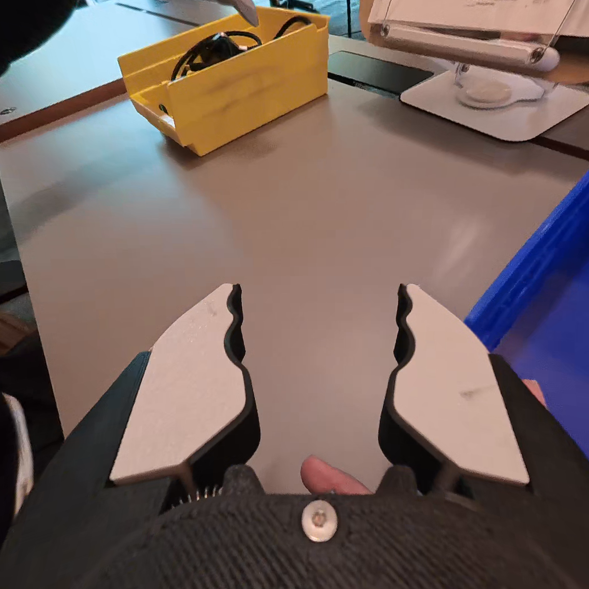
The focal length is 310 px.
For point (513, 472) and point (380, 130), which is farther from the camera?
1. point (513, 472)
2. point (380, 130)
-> 2.
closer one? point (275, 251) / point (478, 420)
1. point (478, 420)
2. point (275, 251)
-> 1.
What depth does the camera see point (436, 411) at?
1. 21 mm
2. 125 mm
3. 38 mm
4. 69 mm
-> 4.
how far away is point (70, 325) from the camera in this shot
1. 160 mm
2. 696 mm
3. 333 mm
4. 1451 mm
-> 3.
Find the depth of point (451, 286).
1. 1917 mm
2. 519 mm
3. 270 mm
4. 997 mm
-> 3.
